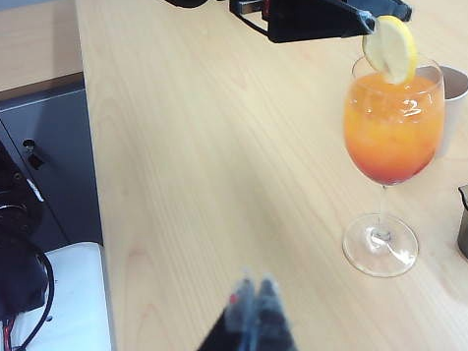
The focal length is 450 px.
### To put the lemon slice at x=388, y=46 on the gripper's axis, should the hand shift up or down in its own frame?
down

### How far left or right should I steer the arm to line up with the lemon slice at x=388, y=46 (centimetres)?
7.2 centimeters to the right

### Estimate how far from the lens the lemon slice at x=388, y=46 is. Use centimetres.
approximately 34.2 centimeters

